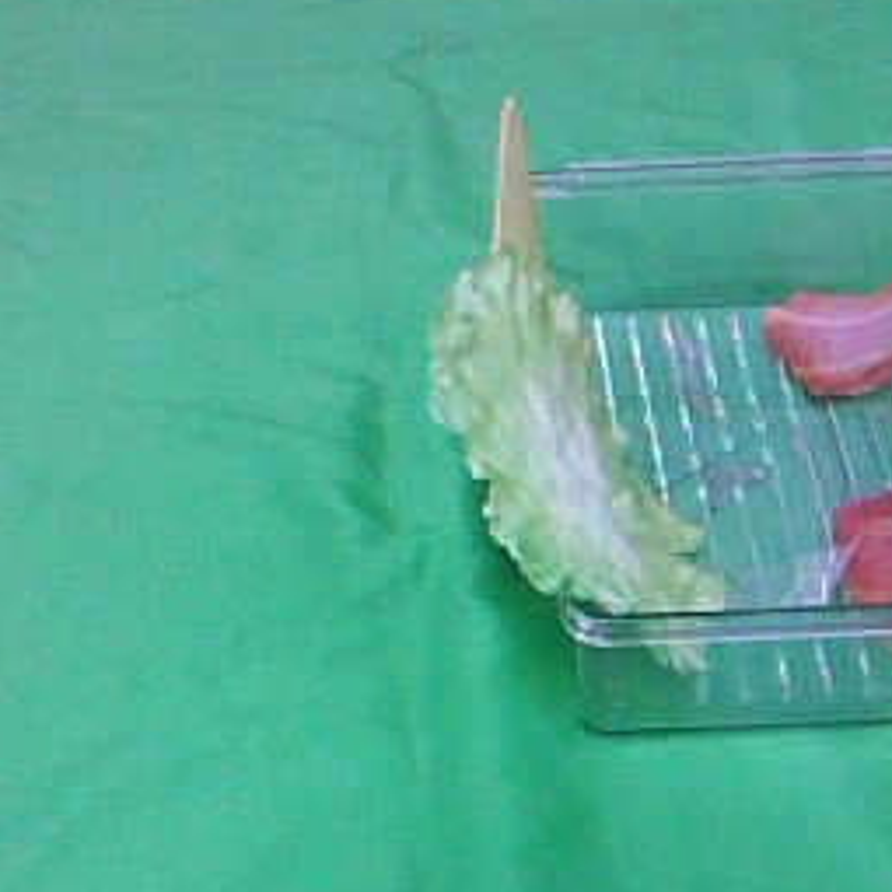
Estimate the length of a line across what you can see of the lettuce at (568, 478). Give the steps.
Actual span ≈ 9.5 cm
Edges: (459, 280), (641, 611)
Apparent span = √((641 - 459)² + (611 - 280)²) = 378 px
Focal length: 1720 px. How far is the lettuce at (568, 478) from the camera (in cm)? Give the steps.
Distance = focal length × actual span / apparent span = 1720 × 9.5 / 378 = 43.2 cm
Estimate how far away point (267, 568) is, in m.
0.490
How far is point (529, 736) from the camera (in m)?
0.449
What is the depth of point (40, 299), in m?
0.573
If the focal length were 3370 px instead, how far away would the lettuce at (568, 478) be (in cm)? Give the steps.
Distance = focal length × actual span / apparent span = 3370 × 9.5 / 378 = 84.7 cm
